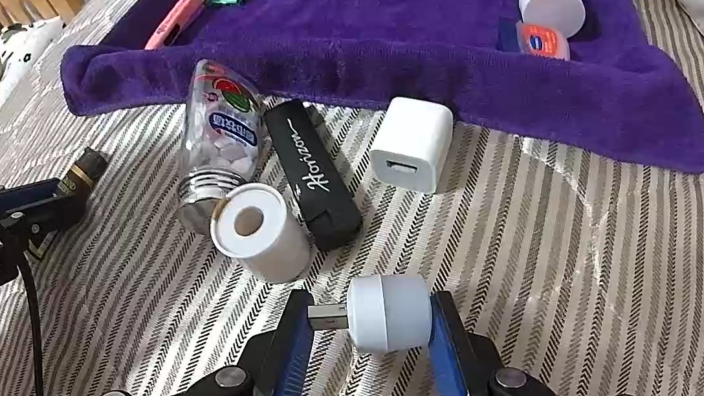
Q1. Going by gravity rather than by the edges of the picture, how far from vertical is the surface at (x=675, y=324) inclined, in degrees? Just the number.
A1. 90

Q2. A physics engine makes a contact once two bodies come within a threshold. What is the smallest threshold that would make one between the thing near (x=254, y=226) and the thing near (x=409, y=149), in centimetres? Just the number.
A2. 3.6

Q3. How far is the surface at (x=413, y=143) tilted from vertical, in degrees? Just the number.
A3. 88

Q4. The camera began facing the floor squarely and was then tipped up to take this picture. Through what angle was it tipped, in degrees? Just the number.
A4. 32

